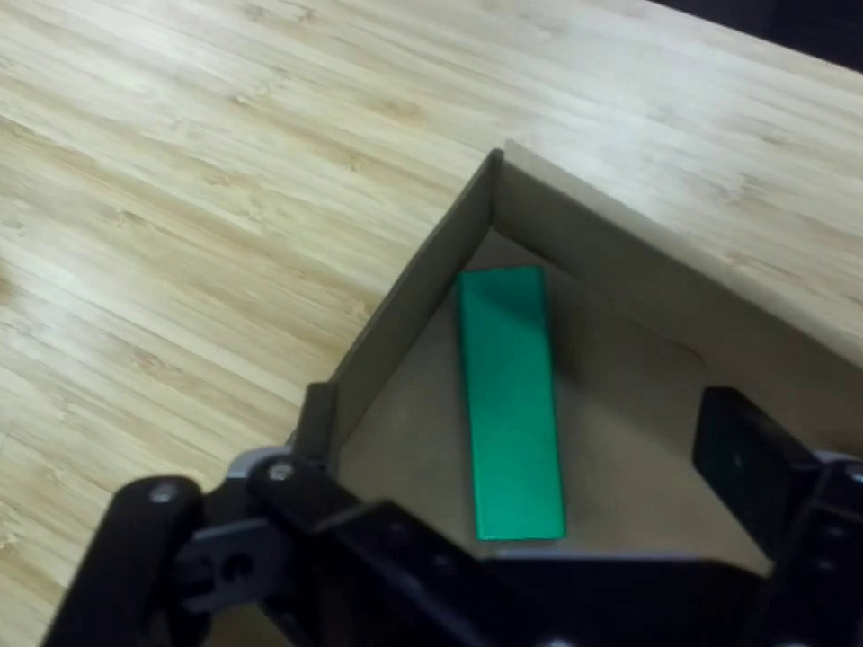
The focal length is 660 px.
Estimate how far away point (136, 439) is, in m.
0.26
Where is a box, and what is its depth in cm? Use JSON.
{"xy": [672, 329], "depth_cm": 22.4}
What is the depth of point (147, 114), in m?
0.27
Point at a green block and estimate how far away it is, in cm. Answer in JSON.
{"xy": [504, 340], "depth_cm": 22.2}
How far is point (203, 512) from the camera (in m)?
0.11
